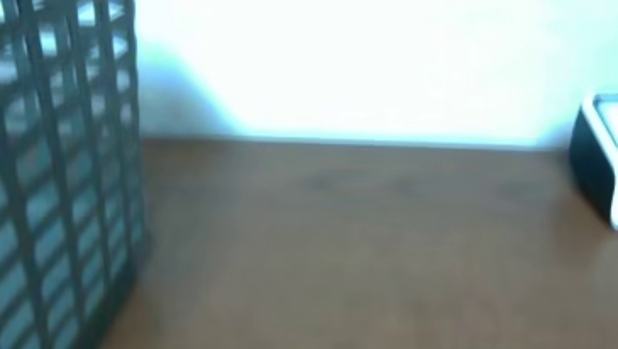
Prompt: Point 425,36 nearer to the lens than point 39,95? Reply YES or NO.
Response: NO.

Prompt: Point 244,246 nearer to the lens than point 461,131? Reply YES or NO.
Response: YES.

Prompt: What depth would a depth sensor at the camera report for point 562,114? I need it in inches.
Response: About 24.4 in.

